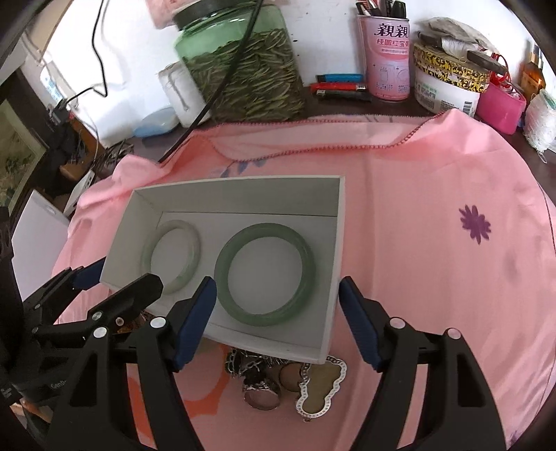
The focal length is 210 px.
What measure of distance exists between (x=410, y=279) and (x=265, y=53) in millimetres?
213

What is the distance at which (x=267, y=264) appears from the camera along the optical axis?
0.14 m

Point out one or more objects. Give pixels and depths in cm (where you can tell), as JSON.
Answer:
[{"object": "pale jade bangle", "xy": [172, 254]}, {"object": "chain", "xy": [248, 364]}, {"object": "white open box", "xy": [336, 243]}, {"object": "pink pen cup", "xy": [389, 59]}, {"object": "darker green bangle", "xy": [264, 274]}, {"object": "silver-framed pendant", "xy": [321, 388], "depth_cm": 9.9}]

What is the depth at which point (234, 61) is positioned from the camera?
145 millimetres

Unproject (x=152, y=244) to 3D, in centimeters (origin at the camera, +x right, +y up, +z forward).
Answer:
(-12.1, -1.7, 18.4)

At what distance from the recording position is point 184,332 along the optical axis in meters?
0.07

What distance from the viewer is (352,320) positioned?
0.09m

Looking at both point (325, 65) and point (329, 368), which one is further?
point (325, 65)

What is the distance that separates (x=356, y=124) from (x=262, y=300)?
0.18 meters

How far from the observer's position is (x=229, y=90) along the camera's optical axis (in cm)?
17.6

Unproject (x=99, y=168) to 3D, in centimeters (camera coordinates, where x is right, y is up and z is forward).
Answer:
(-49.1, 16.3, 42.5)

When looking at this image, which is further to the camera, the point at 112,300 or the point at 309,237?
the point at 309,237

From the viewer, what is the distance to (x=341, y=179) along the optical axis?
0.392ft

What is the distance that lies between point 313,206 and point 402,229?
67mm

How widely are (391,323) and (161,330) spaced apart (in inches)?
3.57

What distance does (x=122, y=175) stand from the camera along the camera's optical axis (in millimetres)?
232

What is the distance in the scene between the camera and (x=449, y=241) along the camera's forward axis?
11.6cm

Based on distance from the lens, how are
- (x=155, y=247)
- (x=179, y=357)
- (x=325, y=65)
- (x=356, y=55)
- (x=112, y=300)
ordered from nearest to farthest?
(x=179, y=357), (x=112, y=300), (x=155, y=247), (x=356, y=55), (x=325, y=65)
